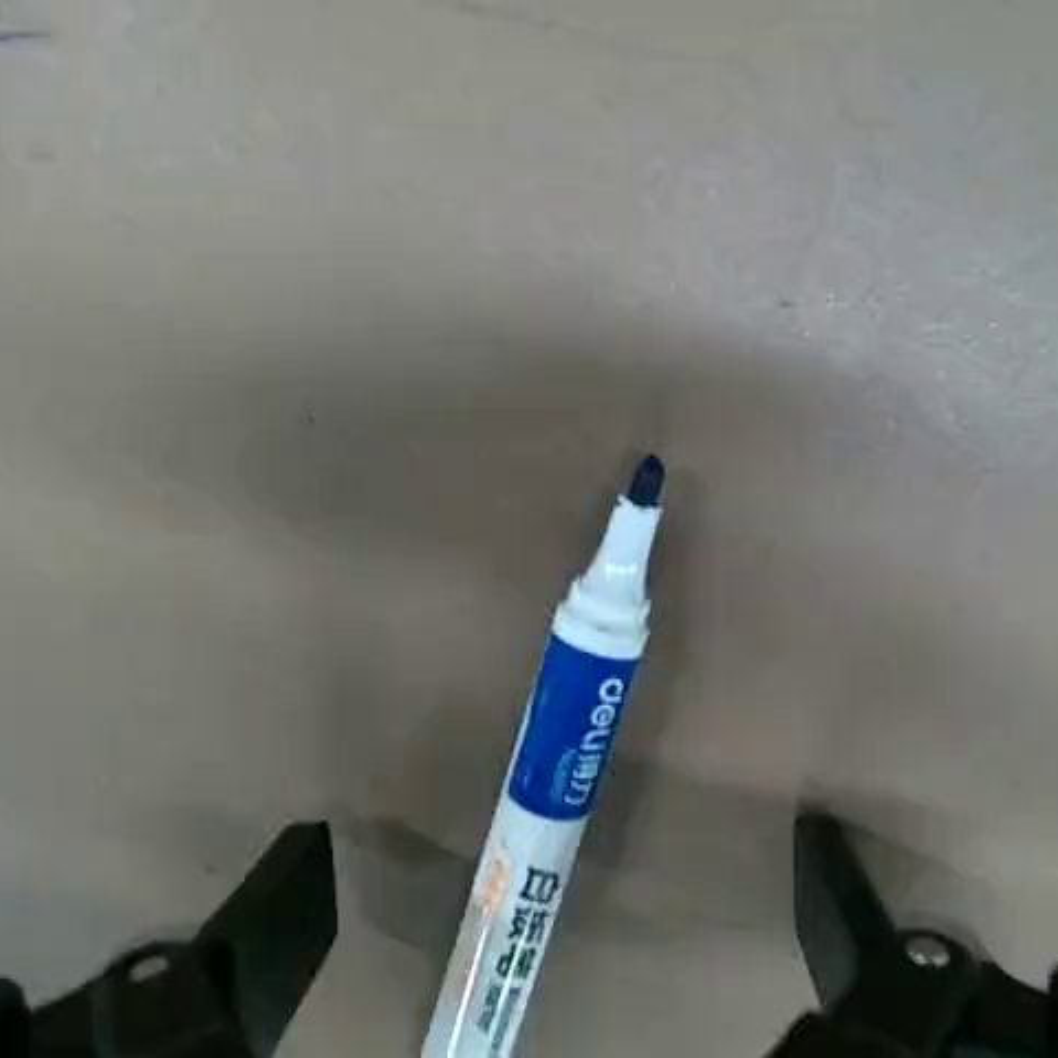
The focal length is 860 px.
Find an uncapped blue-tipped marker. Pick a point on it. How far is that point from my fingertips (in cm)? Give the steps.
Where the fingertips would meet: pixel (571, 831), depth ≈ 15.6 cm
Uncapped blue-tipped marker: pixel (574, 706), depth ≈ 13.2 cm
Forward = object depth - fingertip depth = 13.2 - 15.6 = -2.4 cm
Right of the fingertips ≈ 0.2 cm
Down from the fingertips ≈ -2.8 cm
Straight-line distance = sqrt(forward^2 + right^2 + down^2) = sqrt((-2.4)^2 + 0.2^2 + (-2.8)^2) = 3.7 cm
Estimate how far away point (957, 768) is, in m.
0.138
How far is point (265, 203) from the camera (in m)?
0.134
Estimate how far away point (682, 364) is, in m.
0.132
